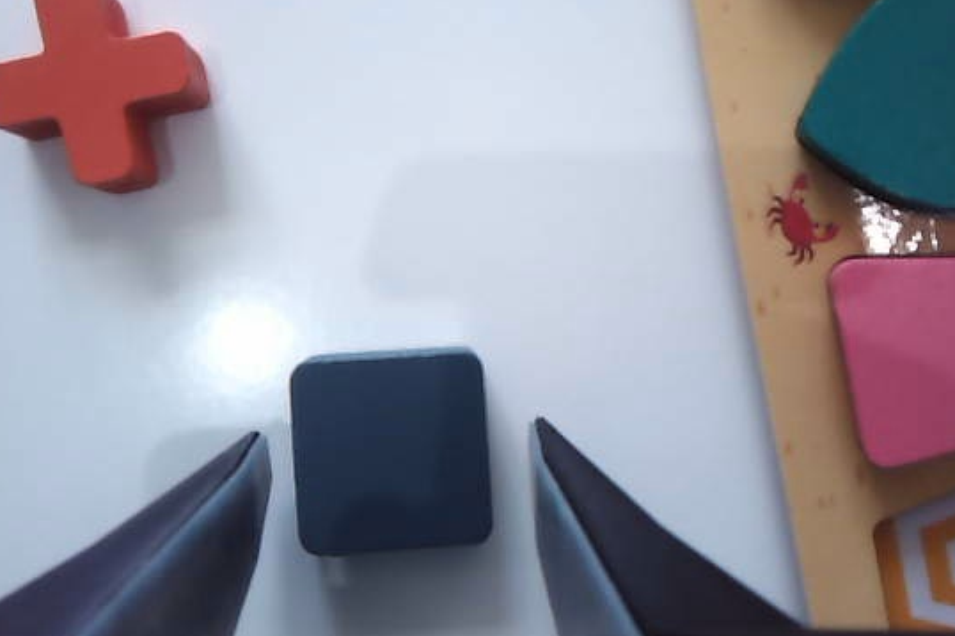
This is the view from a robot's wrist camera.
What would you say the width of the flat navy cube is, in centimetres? The real-world width of the flat navy cube is close to 3.5 cm.
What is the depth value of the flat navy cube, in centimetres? From where the picture was taken, the flat navy cube is about 14.4 cm away.
